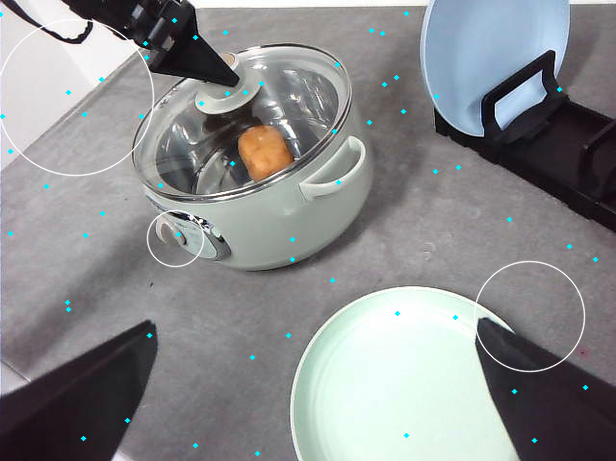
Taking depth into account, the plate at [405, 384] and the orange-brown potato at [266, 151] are 27.0 centimetres apart.
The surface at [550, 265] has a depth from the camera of 40.7 centimetres.
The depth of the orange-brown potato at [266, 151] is 46.9 centimetres.
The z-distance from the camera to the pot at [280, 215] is 40.3 centimetres.
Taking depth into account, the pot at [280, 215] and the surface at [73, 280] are 33.4 centimetres apart.
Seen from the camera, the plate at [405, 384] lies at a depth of 37.0 centimetres.
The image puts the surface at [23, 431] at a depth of 6.8 centimetres.
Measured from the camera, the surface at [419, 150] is 54.2 centimetres away.
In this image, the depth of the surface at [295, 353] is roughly 42.1 centimetres.
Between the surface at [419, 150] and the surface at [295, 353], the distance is 29.0 centimetres.
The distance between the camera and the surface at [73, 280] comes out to 56.6 centimetres.
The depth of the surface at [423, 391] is 36.3 centimetres.
